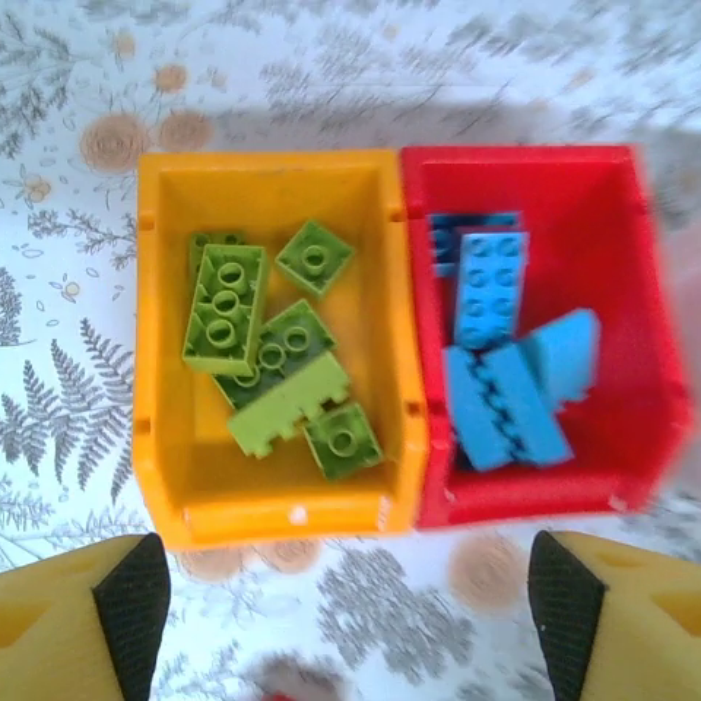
If the blue brick located at (492, 256) were picked up and set down at the long lime green brick located at (230, 300), it would have traveled across the image to the left.
The gripper backs away from the red plastic bin located at (580, 197) by moving to the left.
The vertical direction in the image that takes the gripper toward the red plastic bin located at (580, 197) is up.
